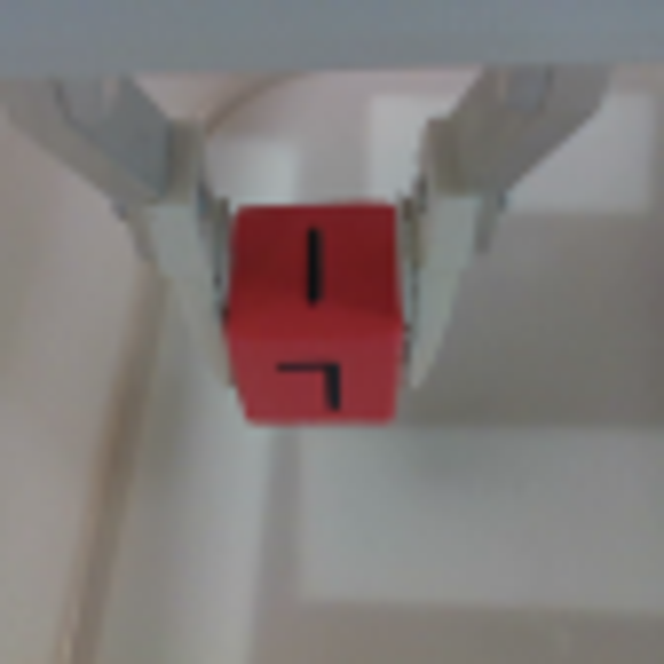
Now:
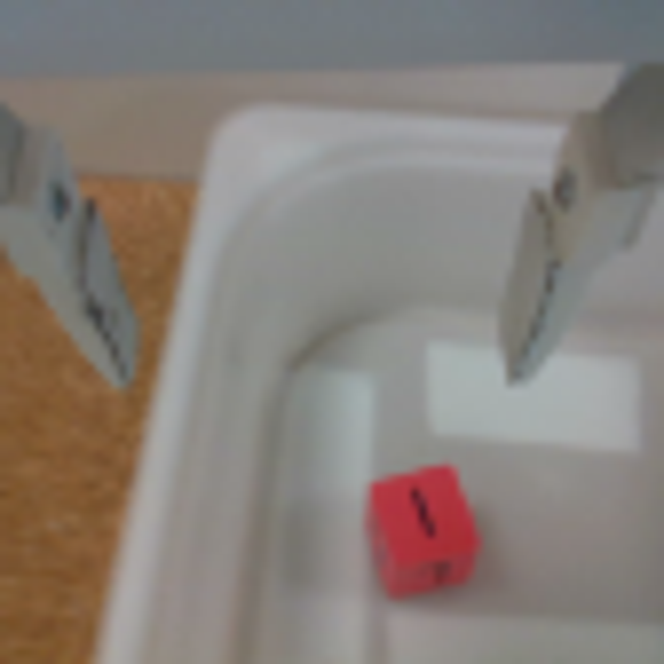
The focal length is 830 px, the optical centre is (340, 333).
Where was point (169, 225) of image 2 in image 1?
out of view
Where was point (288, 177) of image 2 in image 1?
out of view
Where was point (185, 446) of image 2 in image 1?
out of view
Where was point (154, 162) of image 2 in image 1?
out of view
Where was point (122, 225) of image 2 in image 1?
out of view
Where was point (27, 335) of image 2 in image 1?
out of view
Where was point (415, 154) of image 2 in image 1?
out of view
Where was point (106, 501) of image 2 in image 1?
out of view
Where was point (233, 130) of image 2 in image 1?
out of view
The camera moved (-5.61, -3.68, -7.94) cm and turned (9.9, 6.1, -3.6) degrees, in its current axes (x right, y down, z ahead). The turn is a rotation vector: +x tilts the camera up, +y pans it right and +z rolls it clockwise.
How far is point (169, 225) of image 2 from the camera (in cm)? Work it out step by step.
Match in image 1: out of view, so can't triangulate
Depth ≈ 41.1 cm
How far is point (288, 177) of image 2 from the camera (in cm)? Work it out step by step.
Match in image 1: out of view, so can't triangulate
Depth ≈ 31.3 cm
